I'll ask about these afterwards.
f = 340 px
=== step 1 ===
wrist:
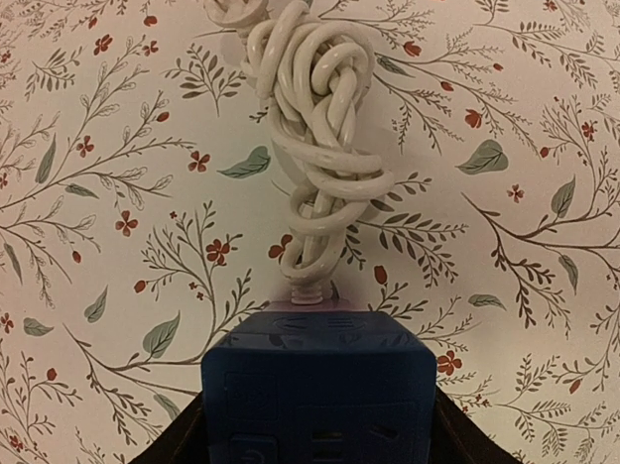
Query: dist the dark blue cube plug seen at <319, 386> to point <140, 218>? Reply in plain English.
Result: The estimated distance from point <140, 218> to the dark blue cube plug seen at <319, 386> is 5.7 in.
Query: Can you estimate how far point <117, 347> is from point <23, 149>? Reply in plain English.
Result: The Euclidean distance from point <23, 149> to point <117, 347> measures 6.2 in.
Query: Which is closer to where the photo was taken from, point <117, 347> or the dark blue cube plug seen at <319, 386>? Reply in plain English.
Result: Looking at point <117, 347> and the dark blue cube plug seen at <319, 386>, what sits nearer the lens is the dark blue cube plug seen at <319, 386>.
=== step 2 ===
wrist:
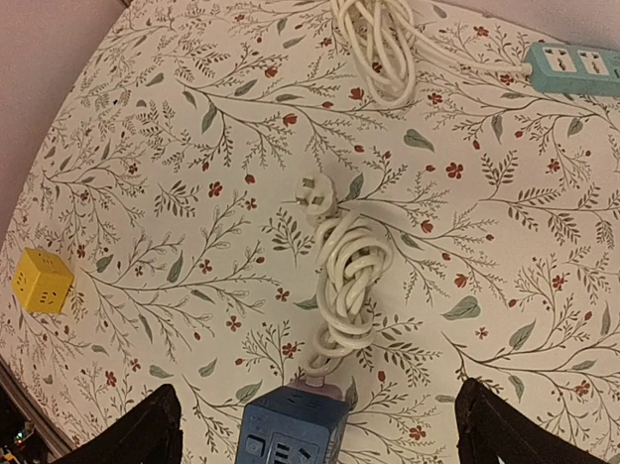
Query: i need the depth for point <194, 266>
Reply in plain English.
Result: The range from the camera to point <194, 266> is 12.7 in.
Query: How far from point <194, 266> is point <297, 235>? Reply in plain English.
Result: Between point <297, 235> and point <194, 266>, the distance is 4.3 in.
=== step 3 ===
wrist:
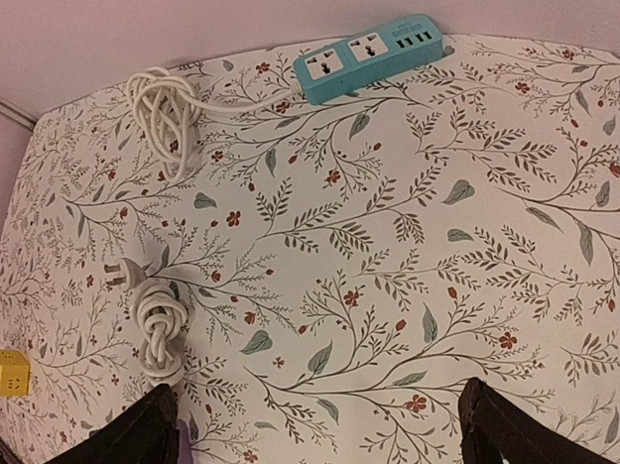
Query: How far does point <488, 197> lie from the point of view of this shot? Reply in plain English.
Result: Point <488, 197> appears at a camera distance of 10.5 in.
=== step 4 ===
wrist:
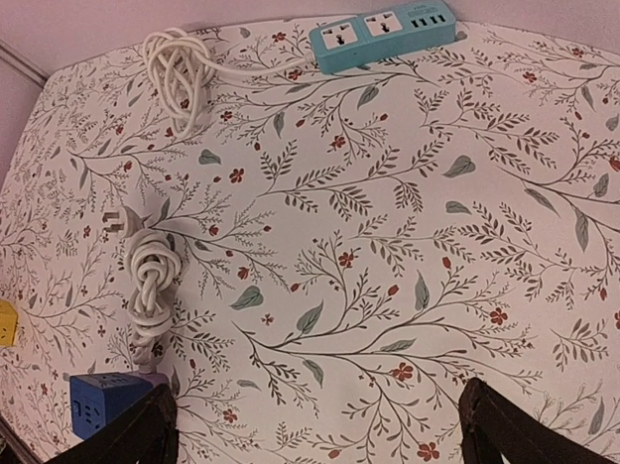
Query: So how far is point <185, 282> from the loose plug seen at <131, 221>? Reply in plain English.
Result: distance from point <185, 282> to the loose plug seen at <131, 221> is roughly 3.3 in
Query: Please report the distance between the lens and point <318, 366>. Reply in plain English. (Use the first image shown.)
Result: The depth of point <318, 366> is 2.9 in.
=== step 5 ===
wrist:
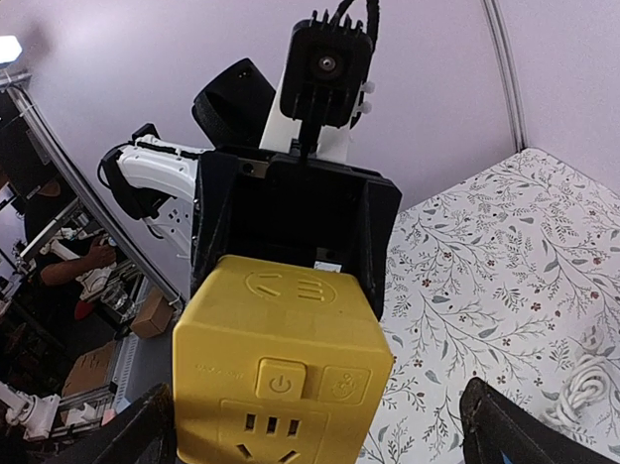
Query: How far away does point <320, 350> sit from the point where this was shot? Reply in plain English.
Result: Relative to the camera, point <320, 350> sits at a depth of 3.2 in.
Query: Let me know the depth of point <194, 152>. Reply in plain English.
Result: From the lens, point <194, 152> is about 14.1 in away.
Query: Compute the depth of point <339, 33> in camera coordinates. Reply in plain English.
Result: The camera sees point <339, 33> at a depth of 5.0 in.
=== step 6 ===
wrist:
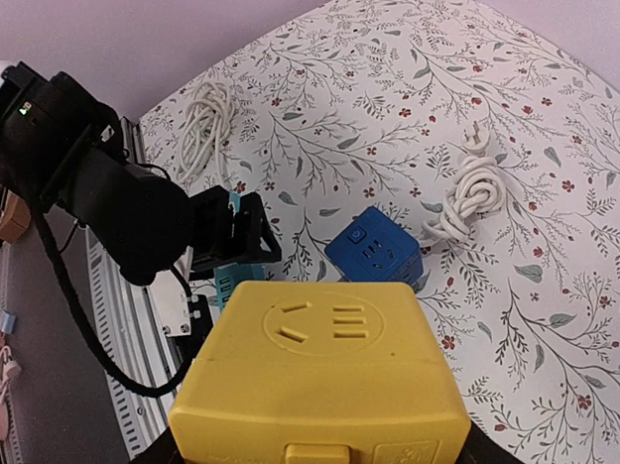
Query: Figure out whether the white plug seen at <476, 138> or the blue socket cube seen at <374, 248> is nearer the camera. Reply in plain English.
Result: Out of the blue socket cube seen at <374, 248> and the white plug seen at <476, 138>, closest to the camera is the blue socket cube.
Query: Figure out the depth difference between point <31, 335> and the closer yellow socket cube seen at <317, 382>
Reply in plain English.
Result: From the camera, point <31, 335> is more distant than the yellow socket cube seen at <317, 382> by 16.4 in.
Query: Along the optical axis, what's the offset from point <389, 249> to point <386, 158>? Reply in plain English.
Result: The extra depth of point <386, 158> over point <389, 249> is 5.8 in.
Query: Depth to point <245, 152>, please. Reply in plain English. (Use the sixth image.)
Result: Measured from the camera, point <245, 152> is 19.2 in away.
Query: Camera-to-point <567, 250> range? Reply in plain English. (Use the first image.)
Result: Seen from the camera, point <567, 250> lies at a depth of 6.5 in.
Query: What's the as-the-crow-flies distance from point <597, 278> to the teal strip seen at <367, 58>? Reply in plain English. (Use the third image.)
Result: The distance separating point <597, 278> and the teal strip seen at <367, 58> is roughly 11.8 in.
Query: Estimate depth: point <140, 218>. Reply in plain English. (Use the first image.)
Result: The camera is separated from point <140, 218> by 6.8 in.
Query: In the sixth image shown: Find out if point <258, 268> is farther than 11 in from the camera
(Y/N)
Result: Y.
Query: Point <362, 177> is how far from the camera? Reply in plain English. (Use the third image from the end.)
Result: The camera is separated from point <362, 177> by 11.9 in.
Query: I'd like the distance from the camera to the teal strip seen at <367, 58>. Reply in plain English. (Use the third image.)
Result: The z-distance from the camera to the teal strip seen at <367, 58> is 12.0 in.
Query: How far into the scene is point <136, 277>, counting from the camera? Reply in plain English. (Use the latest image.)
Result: Measured from the camera, point <136, 277> is 7.2 in away.
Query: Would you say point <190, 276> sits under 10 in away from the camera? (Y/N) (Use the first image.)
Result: Y.
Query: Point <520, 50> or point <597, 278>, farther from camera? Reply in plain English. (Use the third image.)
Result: Checking point <520, 50> against point <597, 278>, the farther from the camera turns out to be point <520, 50>.
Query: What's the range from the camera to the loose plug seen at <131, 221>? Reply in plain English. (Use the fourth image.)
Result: Seen from the camera, the loose plug seen at <131, 221> lies at a depth of 12.3 in.
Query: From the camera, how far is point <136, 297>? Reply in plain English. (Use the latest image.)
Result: In camera coordinates, point <136, 297> has a depth of 17.1 in.
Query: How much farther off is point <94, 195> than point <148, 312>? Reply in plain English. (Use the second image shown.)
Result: Subtracting the depth of point <148, 312> from that of point <94, 195> gives 2.2 in.
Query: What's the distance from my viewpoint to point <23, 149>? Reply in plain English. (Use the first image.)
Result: From the lens, point <23, 149> is about 7.0 in away.
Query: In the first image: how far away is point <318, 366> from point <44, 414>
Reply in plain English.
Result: Between point <44, 414> and point <318, 366>, the distance is 9.1 in.
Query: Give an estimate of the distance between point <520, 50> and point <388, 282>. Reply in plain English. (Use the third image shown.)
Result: The 3D distance between point <520, 50> and point <388, 282> comes to 11.7 in.
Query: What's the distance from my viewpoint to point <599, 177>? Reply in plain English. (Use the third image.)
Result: The distance between the lens and point <599, 177> is 9.3 in.
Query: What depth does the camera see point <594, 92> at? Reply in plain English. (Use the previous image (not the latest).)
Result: Point <594, 92> has a depth from the camera of 17.4 in.
